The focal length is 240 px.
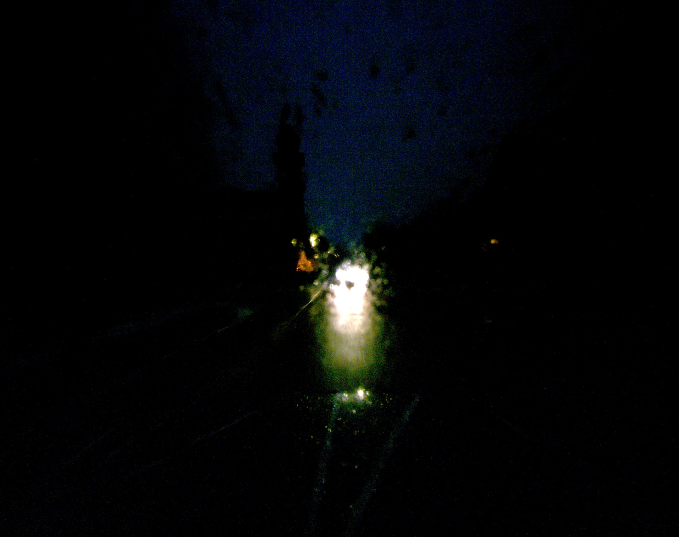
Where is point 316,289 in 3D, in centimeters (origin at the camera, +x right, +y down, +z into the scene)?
(-174, 134, 1734)

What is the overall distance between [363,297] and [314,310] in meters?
4.48

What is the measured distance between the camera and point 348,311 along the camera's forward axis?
912 centimetres

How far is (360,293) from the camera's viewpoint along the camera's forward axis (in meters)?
15.1

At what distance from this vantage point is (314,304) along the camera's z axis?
10953 millimetres

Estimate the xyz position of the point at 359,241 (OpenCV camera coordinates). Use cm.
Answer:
(522, -828, 6667)

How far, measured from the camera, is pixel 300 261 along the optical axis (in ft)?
123

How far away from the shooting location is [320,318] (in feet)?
26.3

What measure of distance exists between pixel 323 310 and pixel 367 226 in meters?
58.5

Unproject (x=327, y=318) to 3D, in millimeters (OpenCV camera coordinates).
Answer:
(-465, 1597, 8105)

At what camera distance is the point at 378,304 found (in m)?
10.8

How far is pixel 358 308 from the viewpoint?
9679mm

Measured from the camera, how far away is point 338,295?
14.6 metres

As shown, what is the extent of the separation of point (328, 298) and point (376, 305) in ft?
11.5

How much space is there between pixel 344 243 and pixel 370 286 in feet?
50.3

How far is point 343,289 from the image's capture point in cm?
1796
